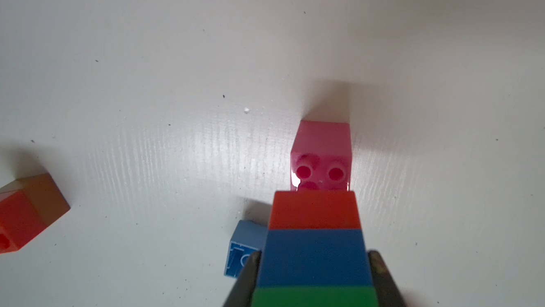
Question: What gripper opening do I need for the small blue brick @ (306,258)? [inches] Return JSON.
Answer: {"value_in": 0.6}

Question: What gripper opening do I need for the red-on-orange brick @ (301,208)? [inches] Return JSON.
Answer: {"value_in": 0.6}

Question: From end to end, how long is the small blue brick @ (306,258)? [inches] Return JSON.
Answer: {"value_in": 1.2}

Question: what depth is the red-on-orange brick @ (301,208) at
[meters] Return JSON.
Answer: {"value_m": 0.098}

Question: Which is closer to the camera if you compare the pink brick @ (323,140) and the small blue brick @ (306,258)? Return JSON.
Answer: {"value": "small blue brick"}

